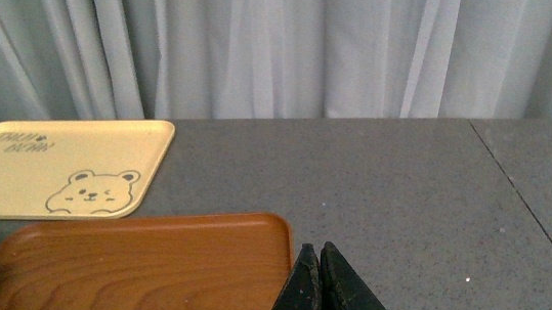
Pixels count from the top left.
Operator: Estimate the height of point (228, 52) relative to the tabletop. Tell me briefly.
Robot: It's 119 millimetres up.
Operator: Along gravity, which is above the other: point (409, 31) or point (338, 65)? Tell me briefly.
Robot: Point (409, 31) is higher.
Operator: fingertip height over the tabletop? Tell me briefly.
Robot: The tips are 243 millimetres up.
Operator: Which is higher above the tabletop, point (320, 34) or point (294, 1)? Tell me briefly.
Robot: Point (294, 1) is higher.
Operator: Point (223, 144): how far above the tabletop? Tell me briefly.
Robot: Its height is 0 millimetres.
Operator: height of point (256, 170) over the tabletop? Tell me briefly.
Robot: Its height is 0 millimetres.
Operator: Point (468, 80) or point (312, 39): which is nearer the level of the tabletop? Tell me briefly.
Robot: Point (468, 80) is lower.
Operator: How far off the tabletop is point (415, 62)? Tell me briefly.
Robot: It's 105 millimetres up.
